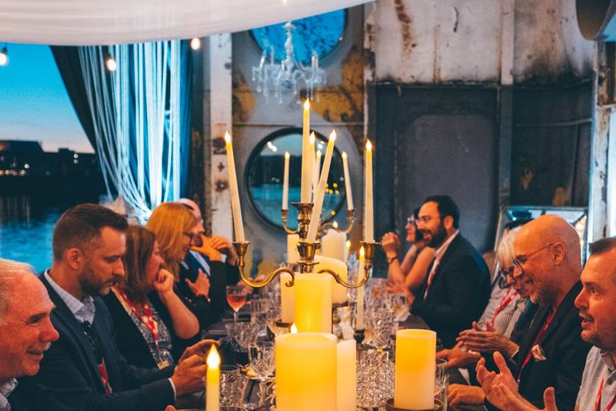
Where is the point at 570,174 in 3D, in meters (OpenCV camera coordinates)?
(2.69, -0.31, 7.98)

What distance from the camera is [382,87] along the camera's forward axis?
875cm

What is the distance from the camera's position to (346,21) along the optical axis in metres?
8.83

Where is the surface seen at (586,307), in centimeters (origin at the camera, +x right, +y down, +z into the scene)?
(84, 31, 232)

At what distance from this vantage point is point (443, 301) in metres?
5.39

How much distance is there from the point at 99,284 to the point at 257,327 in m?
0.71

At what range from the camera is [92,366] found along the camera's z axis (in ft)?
10.5

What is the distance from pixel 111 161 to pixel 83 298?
6305 mm

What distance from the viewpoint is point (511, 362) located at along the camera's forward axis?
12.5 ft

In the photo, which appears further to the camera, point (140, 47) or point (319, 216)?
point (140, 47)

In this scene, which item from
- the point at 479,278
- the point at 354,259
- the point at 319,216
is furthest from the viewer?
the point at 354,259

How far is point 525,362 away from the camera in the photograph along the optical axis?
11.6 feet

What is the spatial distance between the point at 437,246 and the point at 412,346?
4282 mm

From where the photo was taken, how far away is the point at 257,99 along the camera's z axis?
8.88 metres

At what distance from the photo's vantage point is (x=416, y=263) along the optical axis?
631 centimetres

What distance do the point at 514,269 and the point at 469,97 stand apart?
523 centimetres

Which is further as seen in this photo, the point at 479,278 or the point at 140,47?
the point at 140,47

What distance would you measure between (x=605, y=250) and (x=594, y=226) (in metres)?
4.82

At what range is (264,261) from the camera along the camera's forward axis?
908 centimetres

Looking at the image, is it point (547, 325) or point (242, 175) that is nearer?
point (547, 325)

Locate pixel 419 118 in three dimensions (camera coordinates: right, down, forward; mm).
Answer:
(1233, -939, 8686)

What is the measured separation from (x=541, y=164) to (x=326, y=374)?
774 cm

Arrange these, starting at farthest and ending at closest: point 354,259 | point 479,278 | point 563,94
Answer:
point 563,94 > point 354,259 > point 479,278
